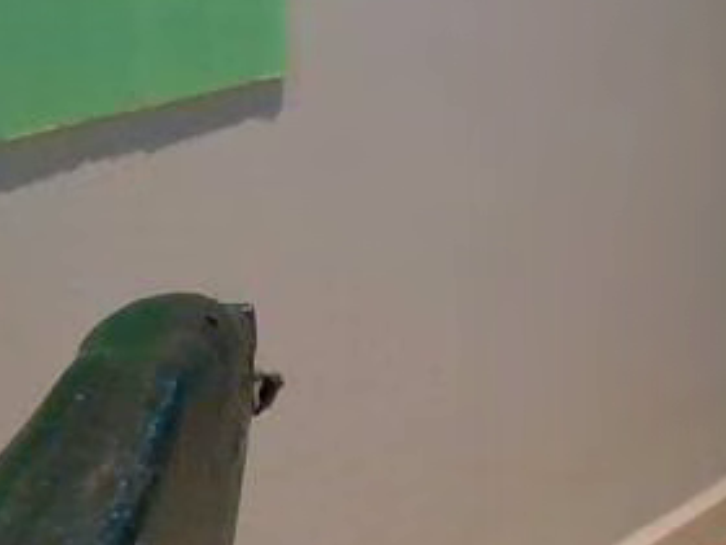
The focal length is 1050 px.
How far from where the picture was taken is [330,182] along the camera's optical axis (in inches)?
23.08

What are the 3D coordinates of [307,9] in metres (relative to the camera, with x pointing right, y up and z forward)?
(-0.027, 0.132, 0.524)

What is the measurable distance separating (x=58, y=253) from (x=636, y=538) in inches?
25.80

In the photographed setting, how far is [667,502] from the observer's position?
972 mm

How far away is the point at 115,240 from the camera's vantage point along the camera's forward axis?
526mm

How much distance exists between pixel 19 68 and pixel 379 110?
20.1cm

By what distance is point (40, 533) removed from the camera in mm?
64

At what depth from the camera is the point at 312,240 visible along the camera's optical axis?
0.599 metres

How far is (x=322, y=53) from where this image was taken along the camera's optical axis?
54.2 centimetres

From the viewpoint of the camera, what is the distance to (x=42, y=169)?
1.600 feet

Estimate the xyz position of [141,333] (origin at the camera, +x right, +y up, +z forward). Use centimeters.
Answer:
(-1.7, -0.5, 8.3)

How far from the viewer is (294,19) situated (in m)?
0.524

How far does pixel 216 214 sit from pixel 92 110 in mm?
93

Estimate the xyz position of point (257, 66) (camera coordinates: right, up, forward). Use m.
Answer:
(-0.051, 0.102, 0.523)

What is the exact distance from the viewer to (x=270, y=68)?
0.529 metres
